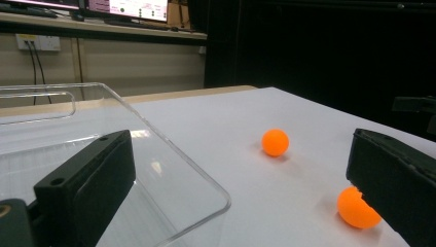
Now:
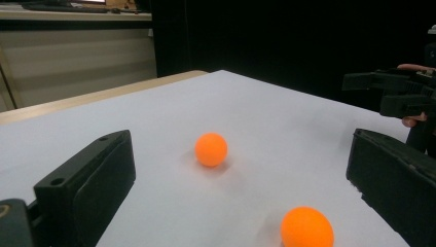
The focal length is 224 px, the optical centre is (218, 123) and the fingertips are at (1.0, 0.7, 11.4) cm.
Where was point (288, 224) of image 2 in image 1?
[343, 199]
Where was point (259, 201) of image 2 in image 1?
[315, 185]
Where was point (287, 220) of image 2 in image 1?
[342, 197]
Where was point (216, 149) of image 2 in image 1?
[280, 142]
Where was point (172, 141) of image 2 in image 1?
[238, 134]
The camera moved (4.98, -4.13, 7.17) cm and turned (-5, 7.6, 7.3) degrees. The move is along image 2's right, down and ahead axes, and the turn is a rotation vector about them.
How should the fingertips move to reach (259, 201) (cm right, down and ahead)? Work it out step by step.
In image 1: (315, 185)
Lens distortion: small
Without the rotation = (315, 185) rotated by (5, -7.6, -7.3) degrees = (285, 152)
Shift in y = 152 - 201 = -49 px
Pixels from centre = 152 - 123 = 29 px
Depth = (focal length * move down - pixels from centre * move ahead) / shift = (224 * (-4.13) - 29 * 7.17) / (-49) = (-925.12 - 207.93) / (-49) = -1133.05 / (-49) = 23.1 cm
Right of the camera = (x - centre x) * depth / focal length = (259 - 218) * 23.1 / 224 = 4.2 cm
Down from the camera = (y - centre y) * depth / focal length = (201 - 123) * 23.1 / 224 = 8.0 cm
From the fingertips = (right, down, depth) - fingertips = (4.2, 8.0, 23.1) - (1.0, 0.7, 11.4) = (3.2, 7.3, 11.7) cm
If I closed now, would that point be between the fingertips? no
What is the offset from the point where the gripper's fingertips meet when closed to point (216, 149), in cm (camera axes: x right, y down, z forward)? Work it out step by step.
In image 1: (280, 142)
Lens distortion: small
Without the rotation = (280, 142) rotated by (5, -7.6, -7.3) degrees = (250, 116)
Shift in x = 250 - 216 = 34 px
Pixels from centre = 250 - 218 = 32 px
Depth = (focal length * move right - pixels from centre * move ahead) / shift = (224 * 4.98 - 32 * 7.17) / 34 = (1115.52 - 229.44) / 34 = 886.08 / 34 = 26.1 cm
Right of the camera = (x - centre x) * depth / focal length = (216 - 218) * 26.1 / 224 = -0.2 cm
Down from the camera = (y - centre y) * depth / focal length = (149 - 123) * 26.1 / 224 = 3.0 cm
From the fingertips = (right, down, depth) - fingertips = (-0.2, 3.0, 26.1) - (1.0, 0.7, 11.4) = (-1.2, 2.3, 14.7) cm
If I closed now, would that point be between the fingertips? no
